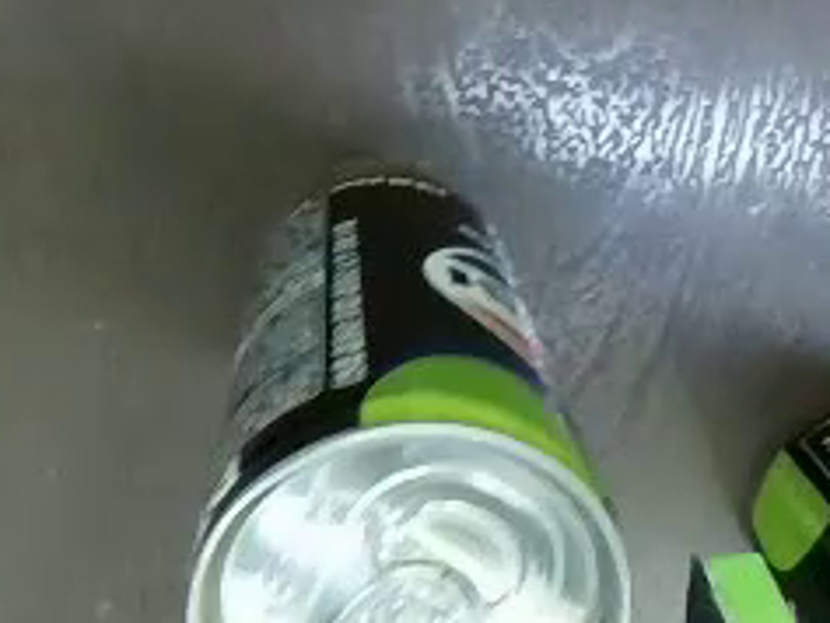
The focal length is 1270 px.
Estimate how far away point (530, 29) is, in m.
0.240
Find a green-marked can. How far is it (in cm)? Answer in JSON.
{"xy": [404, 586], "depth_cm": 14.0}
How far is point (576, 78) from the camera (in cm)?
24.2
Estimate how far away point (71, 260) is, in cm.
26.0
